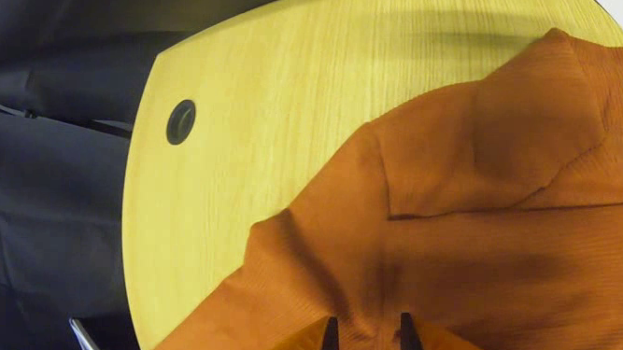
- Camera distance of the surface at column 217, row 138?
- Roughly 274mm.
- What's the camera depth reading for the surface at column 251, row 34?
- Roughly 283mm.
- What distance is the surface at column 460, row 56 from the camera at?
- Roughly 169mm.
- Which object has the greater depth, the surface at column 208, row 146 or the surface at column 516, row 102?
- The surface at column 208, row 146.
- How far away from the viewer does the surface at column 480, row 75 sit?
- Roughly 160mm.
